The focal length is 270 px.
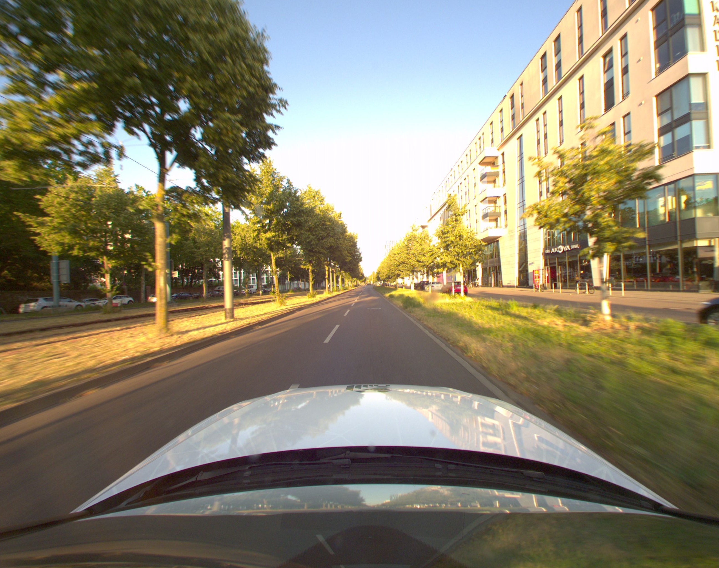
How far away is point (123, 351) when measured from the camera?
6.01m

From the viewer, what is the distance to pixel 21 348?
6.95m

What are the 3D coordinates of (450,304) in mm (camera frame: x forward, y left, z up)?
(14975, -4773, -1223)

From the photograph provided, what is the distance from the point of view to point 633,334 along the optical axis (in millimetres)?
5920

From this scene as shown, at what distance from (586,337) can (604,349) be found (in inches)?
38.5

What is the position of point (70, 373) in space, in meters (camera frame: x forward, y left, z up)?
(4.41, 4.81, -1.47)

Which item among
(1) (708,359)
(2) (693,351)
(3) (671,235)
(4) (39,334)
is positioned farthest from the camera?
(3) (671,235)

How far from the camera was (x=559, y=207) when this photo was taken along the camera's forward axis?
749 cm

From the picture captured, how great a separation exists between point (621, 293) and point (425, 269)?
49.6 feet

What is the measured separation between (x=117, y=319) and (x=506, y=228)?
134 feet

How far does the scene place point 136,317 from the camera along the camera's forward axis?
49.3 feet

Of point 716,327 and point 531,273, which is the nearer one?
point 716,327

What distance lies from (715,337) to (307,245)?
76.7 feet

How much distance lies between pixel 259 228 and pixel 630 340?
674 inches

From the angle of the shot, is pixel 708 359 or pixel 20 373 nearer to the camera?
pixel 708 359

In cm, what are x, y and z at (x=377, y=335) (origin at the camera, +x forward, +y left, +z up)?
(792, -38, -153)

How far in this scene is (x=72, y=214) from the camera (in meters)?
15.7

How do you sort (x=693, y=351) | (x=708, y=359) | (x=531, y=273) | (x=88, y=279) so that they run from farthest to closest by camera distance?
(x=88, y=279)
(x=531, y=273)
(x=693, y=351)
(x=708, y=359)

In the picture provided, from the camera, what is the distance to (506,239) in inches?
1454

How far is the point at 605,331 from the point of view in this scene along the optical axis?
654cm

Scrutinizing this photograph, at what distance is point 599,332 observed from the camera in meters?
6.63

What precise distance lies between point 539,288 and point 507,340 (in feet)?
77.8

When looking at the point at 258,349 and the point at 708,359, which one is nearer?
the point at 708,359
